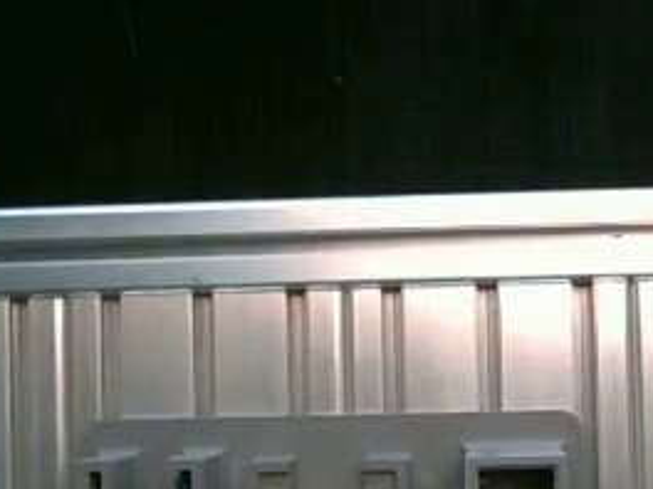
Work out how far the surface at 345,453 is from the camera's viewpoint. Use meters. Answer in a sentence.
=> The camera is separated from the surface at 345,453 by 0.391 meters.
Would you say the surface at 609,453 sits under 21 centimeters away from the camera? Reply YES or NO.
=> NO
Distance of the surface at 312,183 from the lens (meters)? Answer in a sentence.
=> From where the picture was taken, the surface at 312,183 is about 1.224 meters away.
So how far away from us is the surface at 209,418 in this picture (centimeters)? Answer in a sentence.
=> From where the picture was taken, the surface at 209,418 is about 40.5 centimeters away.
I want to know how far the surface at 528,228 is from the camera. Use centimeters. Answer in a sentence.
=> Seen from the camera, the surface at 528,228 lies at a depth of 39.7 centimeters.
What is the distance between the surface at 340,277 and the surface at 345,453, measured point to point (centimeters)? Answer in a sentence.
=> As the crow flies, the surface at 340,277 to the surface at 345,453 is 7.2 centimeters.
